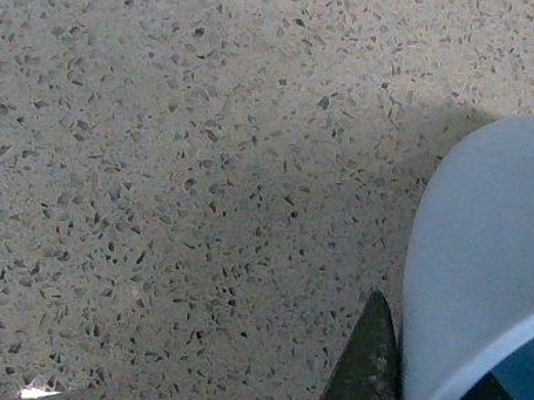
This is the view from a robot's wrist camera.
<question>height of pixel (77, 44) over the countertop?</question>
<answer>0.0 centimeters</answer>
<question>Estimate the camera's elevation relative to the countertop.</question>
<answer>14.9 centimeters</answer>
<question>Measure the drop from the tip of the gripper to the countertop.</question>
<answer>5.4 centimeters</answer>
